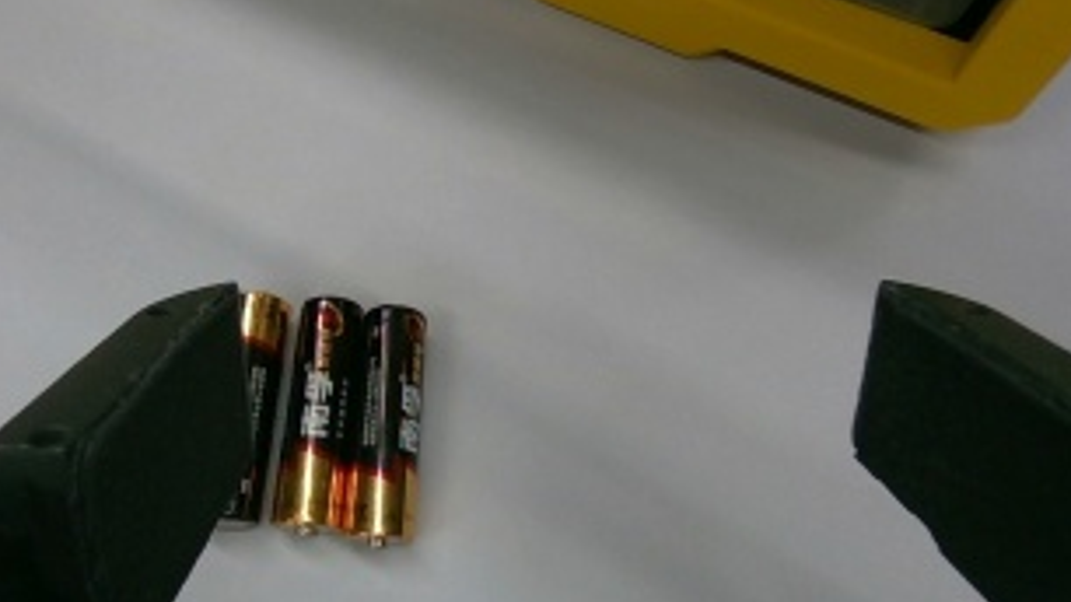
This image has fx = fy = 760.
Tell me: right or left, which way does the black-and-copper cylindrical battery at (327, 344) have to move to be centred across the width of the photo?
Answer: Right.
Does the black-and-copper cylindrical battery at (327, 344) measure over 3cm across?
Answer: No.
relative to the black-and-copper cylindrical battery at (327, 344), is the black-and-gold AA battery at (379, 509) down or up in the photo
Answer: Down.
